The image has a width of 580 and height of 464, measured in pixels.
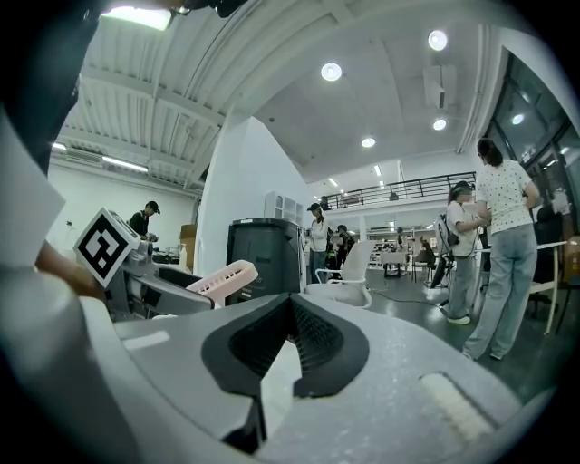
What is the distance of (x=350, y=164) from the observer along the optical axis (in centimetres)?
557.2

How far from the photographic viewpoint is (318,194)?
7.594 meters

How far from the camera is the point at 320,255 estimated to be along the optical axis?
7.091ft

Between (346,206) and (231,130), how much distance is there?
583.7 cm

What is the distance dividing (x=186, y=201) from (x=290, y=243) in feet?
12.632

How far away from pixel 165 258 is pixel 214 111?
2.131 metres

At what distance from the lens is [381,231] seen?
506.8 centimetres

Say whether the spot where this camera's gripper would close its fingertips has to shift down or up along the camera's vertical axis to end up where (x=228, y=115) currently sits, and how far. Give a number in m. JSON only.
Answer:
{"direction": "up", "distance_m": 1.316}

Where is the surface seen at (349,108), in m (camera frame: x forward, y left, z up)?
(3.586, -1.974, 4.058)

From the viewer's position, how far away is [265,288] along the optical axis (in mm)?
938

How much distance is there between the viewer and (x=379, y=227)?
5.208 m

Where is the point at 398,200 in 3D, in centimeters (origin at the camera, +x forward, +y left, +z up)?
(438.6, -405.0, 101.9)

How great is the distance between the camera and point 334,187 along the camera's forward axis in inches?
276.35

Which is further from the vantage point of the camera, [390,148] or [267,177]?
[390,148]

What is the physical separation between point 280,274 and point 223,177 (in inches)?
38.29

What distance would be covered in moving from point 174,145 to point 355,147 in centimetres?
636.0

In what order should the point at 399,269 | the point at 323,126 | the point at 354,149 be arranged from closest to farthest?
the point at 399,269 < the point at 323,126 < the point at 354,149

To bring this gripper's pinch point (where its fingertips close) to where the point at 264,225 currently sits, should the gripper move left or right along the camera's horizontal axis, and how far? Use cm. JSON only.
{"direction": "left", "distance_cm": 20.0}

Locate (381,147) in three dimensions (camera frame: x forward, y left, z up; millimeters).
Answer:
(4701, -3786, 3392)

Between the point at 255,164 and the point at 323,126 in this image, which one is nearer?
the point at 255,164

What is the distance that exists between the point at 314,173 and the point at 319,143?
1551mm

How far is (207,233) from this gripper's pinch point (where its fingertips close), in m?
1.120

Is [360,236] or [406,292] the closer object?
[406,292]

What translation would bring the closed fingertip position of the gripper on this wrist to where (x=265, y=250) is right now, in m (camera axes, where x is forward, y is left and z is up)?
(0.896, 0.180, -0.117)

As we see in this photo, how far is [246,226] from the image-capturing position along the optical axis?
3.555 ft

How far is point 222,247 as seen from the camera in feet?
3.596

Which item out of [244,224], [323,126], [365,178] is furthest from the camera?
[365,178]
